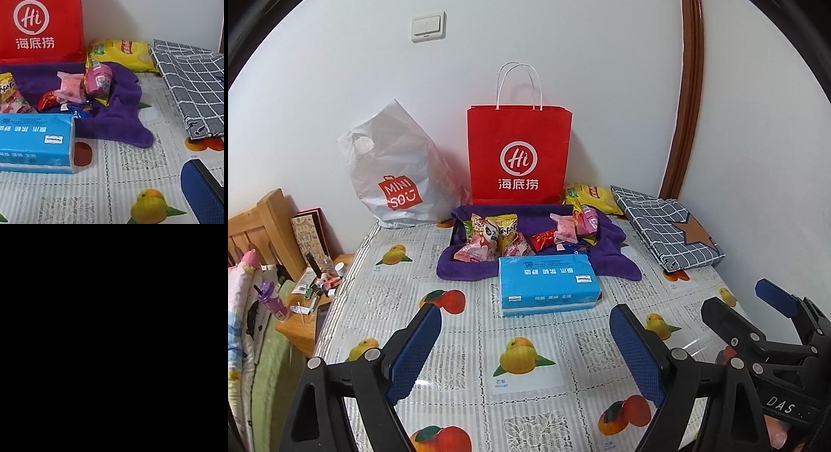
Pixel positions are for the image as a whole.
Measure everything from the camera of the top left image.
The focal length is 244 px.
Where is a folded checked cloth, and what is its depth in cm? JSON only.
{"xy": [216, 86], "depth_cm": 49.9}
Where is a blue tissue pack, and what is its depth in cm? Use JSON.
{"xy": [26, 147], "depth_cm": 33.6}
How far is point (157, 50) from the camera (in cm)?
56.9
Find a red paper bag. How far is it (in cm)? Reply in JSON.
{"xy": [34, 15], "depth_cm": 52.6}
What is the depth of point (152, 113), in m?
0.46
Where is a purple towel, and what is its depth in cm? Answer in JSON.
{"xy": [121, 125], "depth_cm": 40.1}
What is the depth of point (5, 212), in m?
0.30
